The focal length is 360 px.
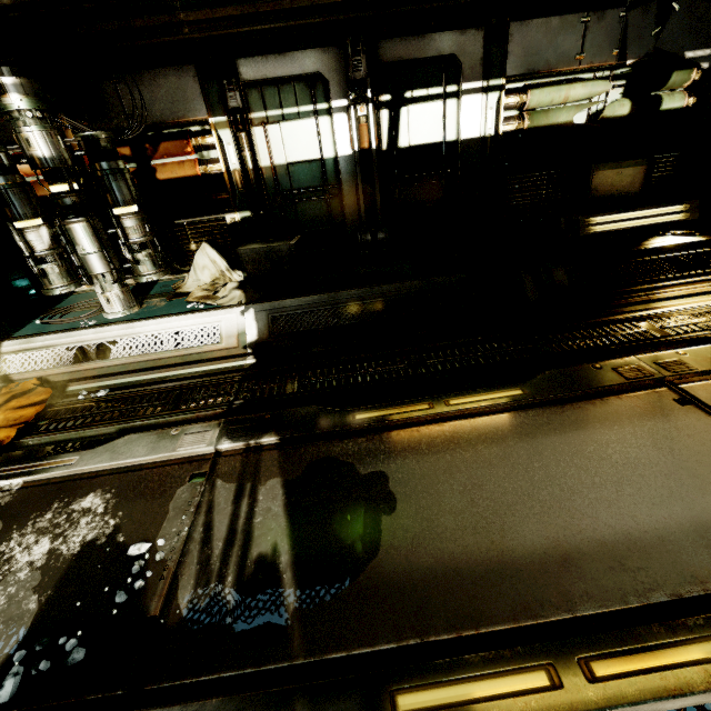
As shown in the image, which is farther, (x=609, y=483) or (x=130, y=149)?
(x=130, y=149)

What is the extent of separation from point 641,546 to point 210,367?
3.84 m

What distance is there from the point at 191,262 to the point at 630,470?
592 centimetres

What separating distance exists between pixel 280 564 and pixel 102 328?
373 centimetres

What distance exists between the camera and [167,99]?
466 cm

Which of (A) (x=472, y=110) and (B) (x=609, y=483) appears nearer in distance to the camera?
(B) (x=609, y=483)

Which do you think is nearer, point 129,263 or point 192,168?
point 129,263

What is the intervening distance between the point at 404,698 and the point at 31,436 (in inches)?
142

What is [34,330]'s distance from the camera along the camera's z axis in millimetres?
4363

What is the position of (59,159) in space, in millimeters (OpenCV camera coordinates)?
(-3040, -2013, 3650)

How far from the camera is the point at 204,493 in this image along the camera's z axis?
2408mm

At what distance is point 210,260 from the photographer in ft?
16.3

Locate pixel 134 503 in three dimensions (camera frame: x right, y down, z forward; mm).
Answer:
(-1493, 1004, 2406)

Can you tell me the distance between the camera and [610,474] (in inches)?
85.1

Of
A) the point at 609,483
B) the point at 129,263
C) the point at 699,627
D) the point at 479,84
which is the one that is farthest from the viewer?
the point at 479,84

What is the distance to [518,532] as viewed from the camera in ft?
6.30

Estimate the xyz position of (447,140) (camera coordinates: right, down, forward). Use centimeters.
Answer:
(134, -315, 521)

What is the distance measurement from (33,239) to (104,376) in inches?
66.6

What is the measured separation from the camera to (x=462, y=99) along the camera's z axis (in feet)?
16.3

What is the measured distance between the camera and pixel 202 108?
4734 mm

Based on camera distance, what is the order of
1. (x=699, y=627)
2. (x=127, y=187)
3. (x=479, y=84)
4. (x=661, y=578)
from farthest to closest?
(x=479, y=84) > (x=127, y=187) > (x=661, y=578) > (x=699, y=627)

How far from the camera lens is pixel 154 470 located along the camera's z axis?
2.66 metres

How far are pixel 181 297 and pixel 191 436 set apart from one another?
254cm
